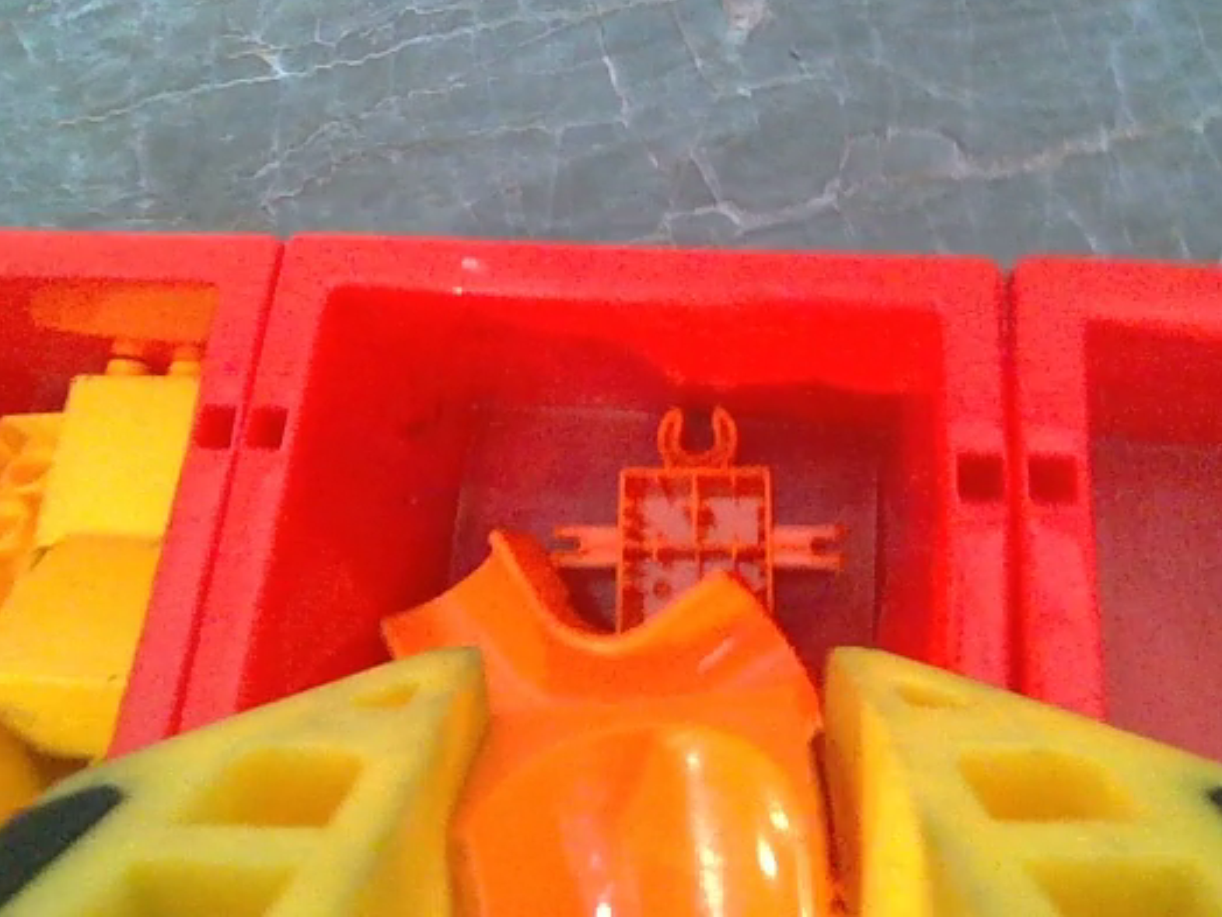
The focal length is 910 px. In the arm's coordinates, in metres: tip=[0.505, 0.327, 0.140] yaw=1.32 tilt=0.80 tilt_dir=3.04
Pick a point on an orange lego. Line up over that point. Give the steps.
Orange lego: pixel (698, 509)
Going straight down, the gripper lands at: (661, 692)
Gap right in the picture ≈ -0.005 m (measured parallel to the ground, though from here the point appears right of the landing spot)
Gap up in the picture ≈ 0.033 m
Picture right, in the arm's axes = (cos(yaw), sin(yaw)) = (cos(1.32), sin(1.32)) = (0.248, 0.969)
Picture up, in the arm's axes = (-sin(yaw), cos(yaw)) = (-0.969, 0.248)
Move = gap right × picture right + gap up × picture up = -0.005 × (0.248, 0.969) + 0.033 × (-0.969, 0.248) = (-0.033, 0.003) m
New position = tip + move = (0.505, 0.327) + (-0.033, 0.003) = (0.472, 0.330) m
Length of the move = √((-0.033)² + 0.003²) = 0.033 m
Lined up before the move (within 0.02 m)? 0.033 ≥ 0.02, so no
